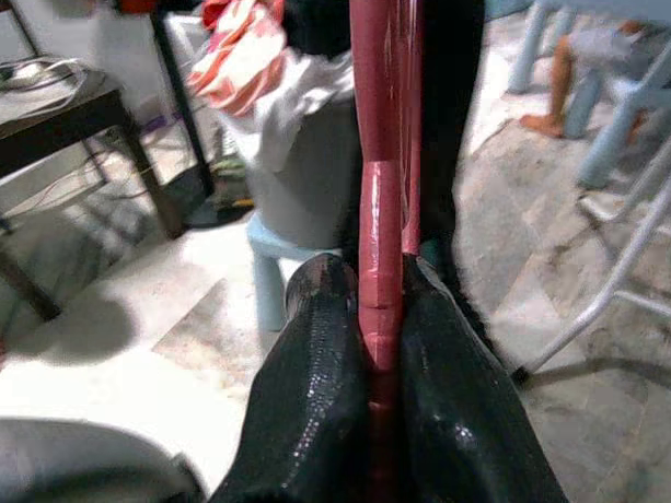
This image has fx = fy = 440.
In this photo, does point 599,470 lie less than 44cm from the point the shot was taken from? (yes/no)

no

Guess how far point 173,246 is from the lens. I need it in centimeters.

116.3cm

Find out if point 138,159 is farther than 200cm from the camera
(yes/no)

no

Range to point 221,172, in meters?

1.127m

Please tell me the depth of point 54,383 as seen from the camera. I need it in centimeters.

92.0cm

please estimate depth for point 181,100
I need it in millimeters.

1091mm

